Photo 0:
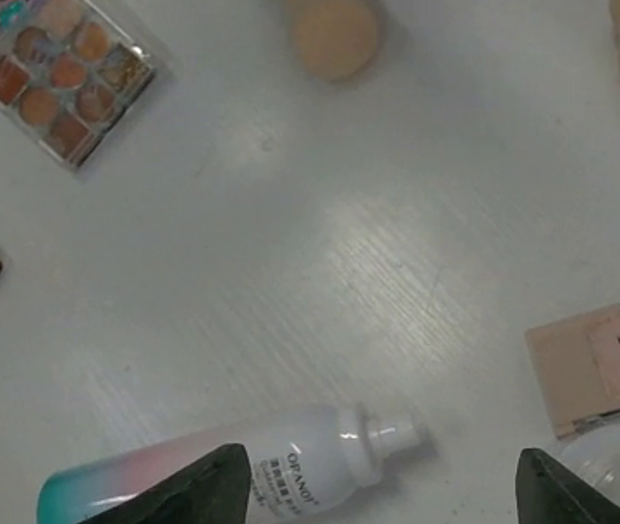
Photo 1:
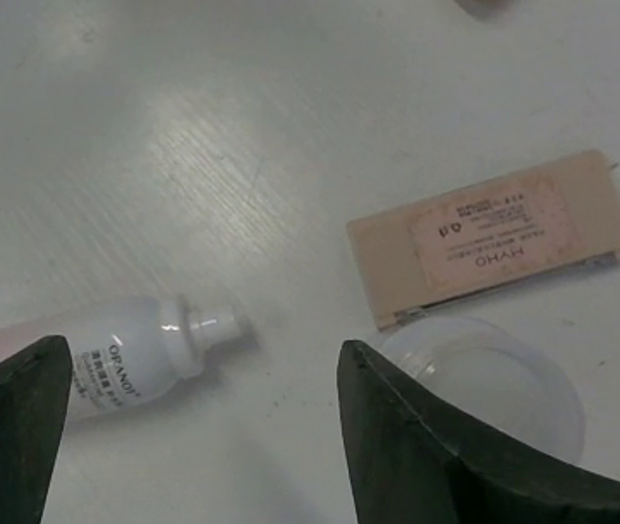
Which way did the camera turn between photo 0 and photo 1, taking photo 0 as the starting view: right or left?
right

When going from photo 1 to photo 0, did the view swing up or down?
up

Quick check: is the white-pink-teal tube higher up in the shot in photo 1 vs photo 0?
yes

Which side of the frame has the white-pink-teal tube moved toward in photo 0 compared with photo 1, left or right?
right

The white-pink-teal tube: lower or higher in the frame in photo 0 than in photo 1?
lower

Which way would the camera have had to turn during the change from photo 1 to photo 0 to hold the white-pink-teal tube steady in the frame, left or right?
right

